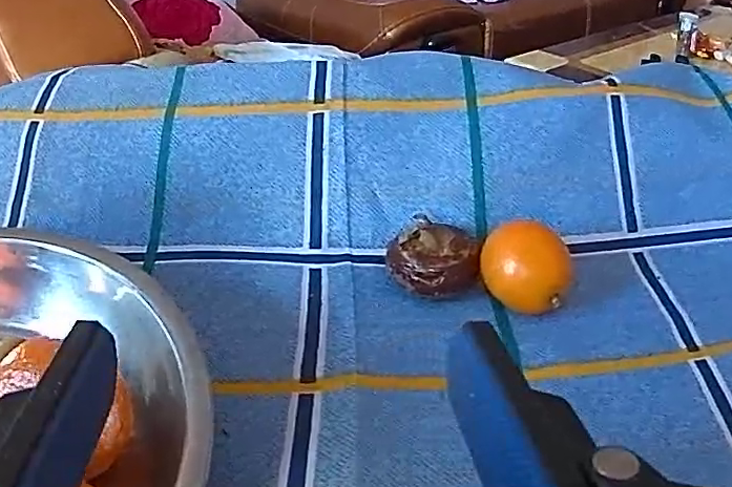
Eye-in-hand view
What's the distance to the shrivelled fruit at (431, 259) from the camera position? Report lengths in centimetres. roughly 26.1 cm
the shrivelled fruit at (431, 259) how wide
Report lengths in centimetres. roughly 4.0 cm
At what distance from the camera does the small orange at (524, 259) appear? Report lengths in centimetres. roughly 24.3 cm
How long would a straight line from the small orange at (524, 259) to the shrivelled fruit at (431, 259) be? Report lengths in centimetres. roughly 3.9 cm
